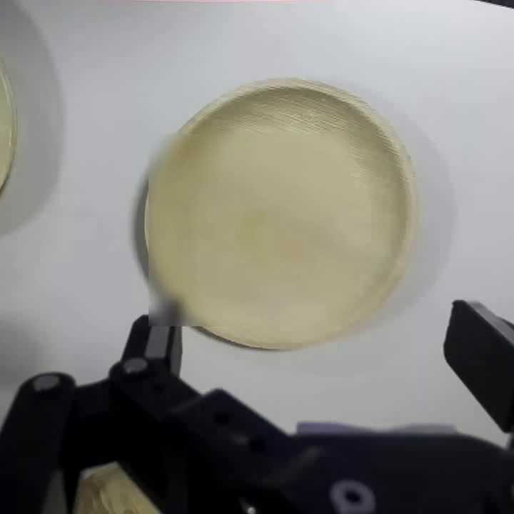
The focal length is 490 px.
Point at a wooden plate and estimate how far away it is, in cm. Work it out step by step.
Pixel: (281, 197)
Opposite edges: (268, 348), (294, 80)
Size in the image = √((294 - 268)² + (348 - 80)²) = 269 px
Physical size ≈ 25.1 cm
Depth = focal length × physical size / size in the image = 490 × 25.1 / 269 = 45.7 cm
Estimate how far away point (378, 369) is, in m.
0.506
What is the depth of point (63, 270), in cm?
48.8
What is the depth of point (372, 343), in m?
0.498
